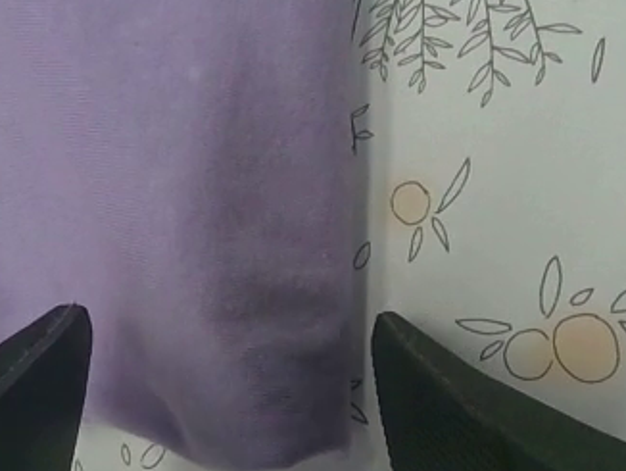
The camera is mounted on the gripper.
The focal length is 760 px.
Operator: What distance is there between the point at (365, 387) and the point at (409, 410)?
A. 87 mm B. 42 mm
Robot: B.
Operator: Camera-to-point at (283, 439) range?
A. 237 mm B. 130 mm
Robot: B.
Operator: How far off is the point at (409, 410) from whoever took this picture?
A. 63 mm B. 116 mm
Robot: B.
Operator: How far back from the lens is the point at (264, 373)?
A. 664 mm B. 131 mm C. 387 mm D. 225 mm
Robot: B.
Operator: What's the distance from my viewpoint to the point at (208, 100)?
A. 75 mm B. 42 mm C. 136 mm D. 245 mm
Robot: C.
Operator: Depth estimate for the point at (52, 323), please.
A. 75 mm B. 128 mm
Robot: B.
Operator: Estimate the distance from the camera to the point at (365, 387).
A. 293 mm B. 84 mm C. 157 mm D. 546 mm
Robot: C.
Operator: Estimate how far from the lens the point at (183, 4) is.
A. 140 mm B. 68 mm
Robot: A.
